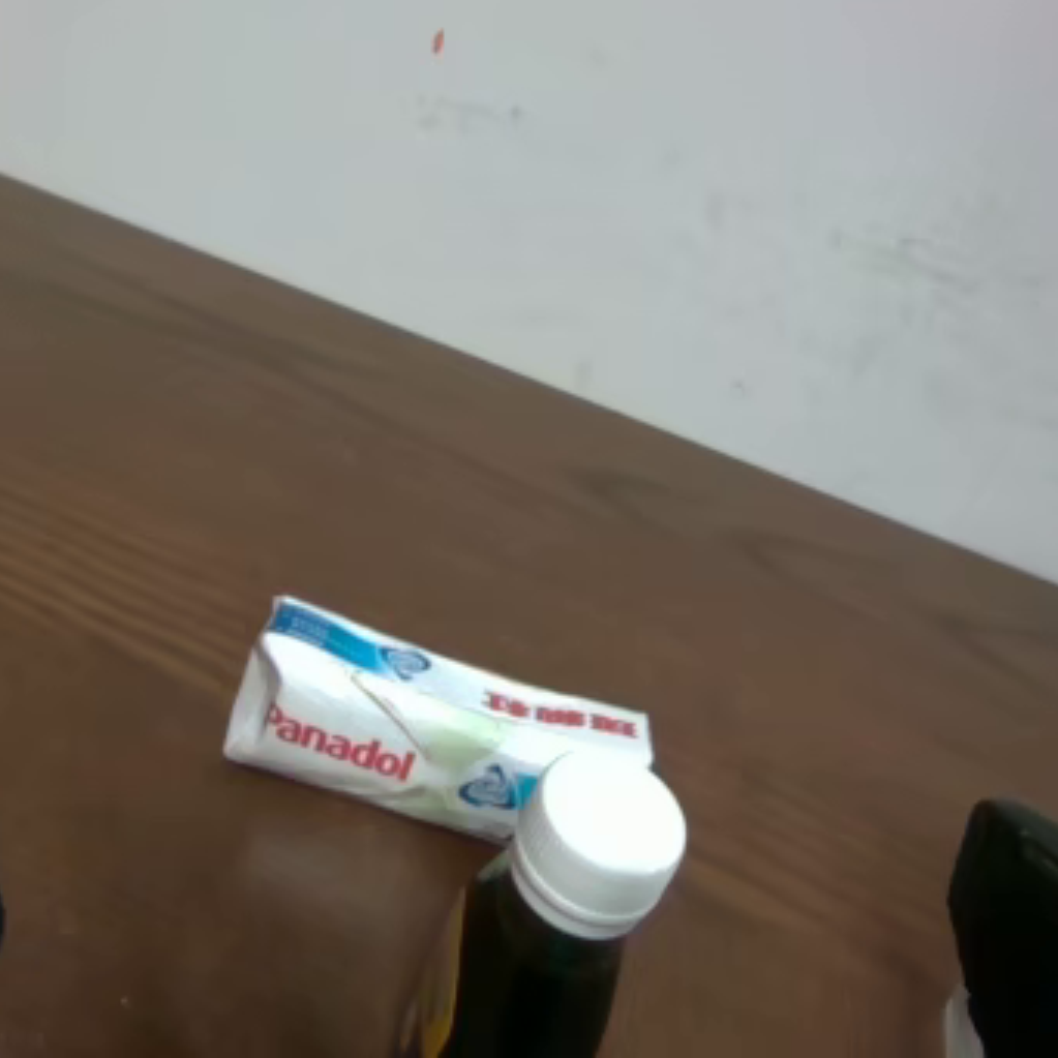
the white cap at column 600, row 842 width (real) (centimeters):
3
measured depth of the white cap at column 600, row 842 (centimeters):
18
